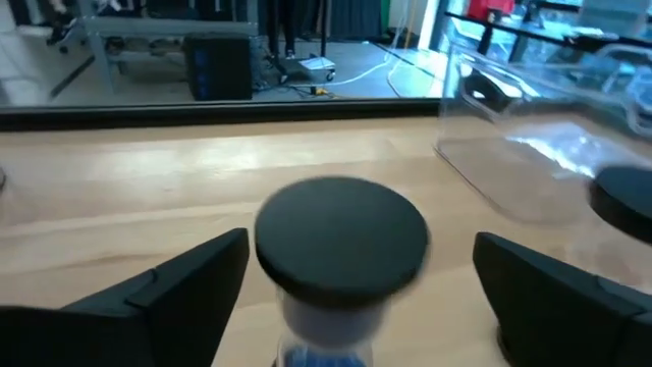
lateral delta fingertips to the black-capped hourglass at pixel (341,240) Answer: 0.7 cm left.
